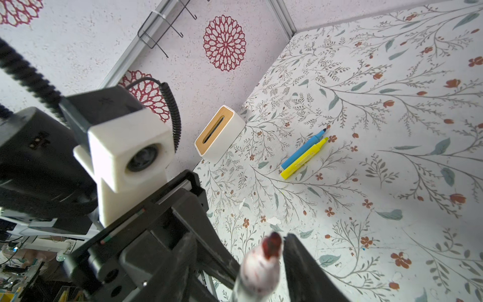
the yellow pen at (x=304, y=160) offset from gripper (L/R) (inches; use signs: + is right) ... 5
remaining fingertip advance to the yellow pen at (x=304, y=160) (inches) ... 9
